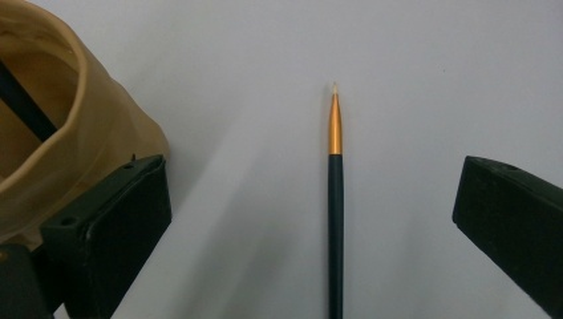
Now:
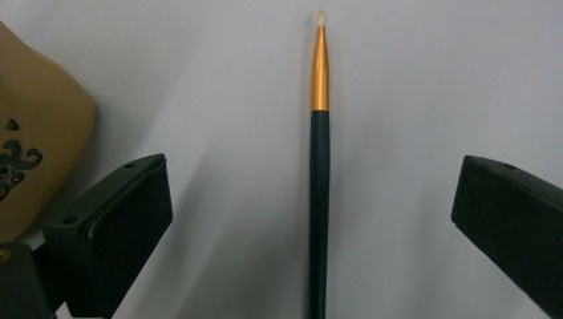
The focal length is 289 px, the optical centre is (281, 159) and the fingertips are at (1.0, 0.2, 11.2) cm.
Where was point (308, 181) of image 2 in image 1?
[327, 207]
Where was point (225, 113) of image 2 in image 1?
[261, 156]
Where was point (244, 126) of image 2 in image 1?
[276, 166]
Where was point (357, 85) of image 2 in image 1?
[364, 136]
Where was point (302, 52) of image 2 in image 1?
[320, 112]
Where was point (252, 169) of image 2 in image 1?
[281, 198]
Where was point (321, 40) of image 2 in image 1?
[335, 103]
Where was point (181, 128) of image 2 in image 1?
[229, 166]
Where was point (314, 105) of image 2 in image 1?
[330, 150]
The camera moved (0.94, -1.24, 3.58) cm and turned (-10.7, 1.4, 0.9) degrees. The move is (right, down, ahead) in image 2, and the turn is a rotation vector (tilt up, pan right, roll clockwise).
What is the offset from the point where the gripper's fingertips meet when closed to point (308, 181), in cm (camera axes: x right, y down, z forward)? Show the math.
In image 1: (327, 207)
Lens distortion: small
Without the rotation = (327, 207) rotated by (10.7, -1.4, -0.9) degrees = (320, 152)
Disparity in y = 152 - 181 = -29 px
Pixels from centre = 152 - 159 = -7 px
Depth = (focal length × move down - pixels from centre × move ahead) / disparity = (289 × (-1.24) - (-7) × 3.58) / (-29) = (-358.36 - (-25.06)) / (-29) = -333.3 / (-29) = 11.5 cm
Right of the camera = (x - centre x) × depth / focal length = (308 - 281) × 11.5 / 289 = 1.1 cm
Down from the camera = (y - centre y) × depth / focal length = (181 - 159) × 11.5 / 289 = 0.9 cm
From the fingertips = (right, down, depth) - fingertips = (1.1, 0.9, 11.5) - (1.0, 0.2, 11.2) = (0.1, 0.7, 0.3) cm
Would the fingertips close on that exact spot? yes
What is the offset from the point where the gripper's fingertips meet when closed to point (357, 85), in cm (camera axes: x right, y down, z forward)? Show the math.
In image 1: (364, 136)
Lens distortion: small
Without the rotation = (364, 136) rotated by (10.7, -1.4, -0.9) degrees = (358, 79)
Disparity in y = 79 - 85 = -6 px, too small to triangulate
Estimated depth ≈ 12.5 cm
Right of the camera = (x - centre x) × depth / focal length = (357 - 281) × 12.5 / 289 = 3.3 cm
Down from the camera = (y - centre y) × depth / focal length = (85 - 159) × 12.5 / 289 = -3.2 cm
From the fingertips = (right, down, depth) - fingertips = (3.3, -3.2, 12.5) - (1.0, 0.2, 11.2) = (2.3, -3.4, 1.3) cm
Would the fingertips close on that exact spot? no
